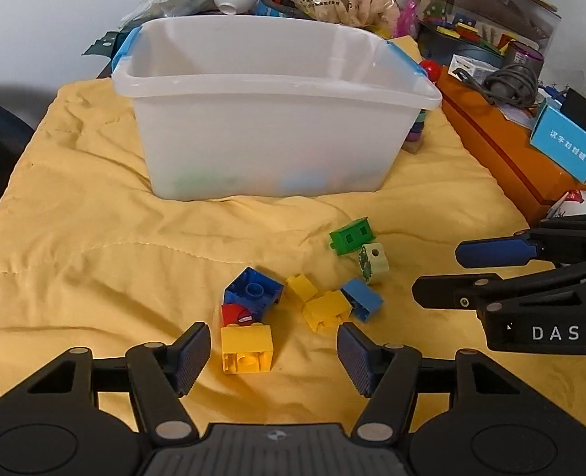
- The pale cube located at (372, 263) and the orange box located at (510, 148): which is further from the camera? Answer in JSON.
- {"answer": "orange box"}
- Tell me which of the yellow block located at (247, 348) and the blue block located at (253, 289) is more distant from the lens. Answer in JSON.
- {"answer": "blue block"}
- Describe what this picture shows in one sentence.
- Small colourful blocks lie on a yellow cloth in front of a white plastic bin, with black gripper parts showing at the bottom and right edges.
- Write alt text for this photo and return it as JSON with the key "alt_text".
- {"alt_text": "Wrist-camera view of small coloured blocks scattered on a yellow cloth near a white bin"}
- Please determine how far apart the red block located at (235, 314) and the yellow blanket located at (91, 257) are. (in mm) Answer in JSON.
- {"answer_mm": 136}
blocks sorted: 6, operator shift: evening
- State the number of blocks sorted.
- 6 blocks
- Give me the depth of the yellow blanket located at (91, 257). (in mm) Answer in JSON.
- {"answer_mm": 247}
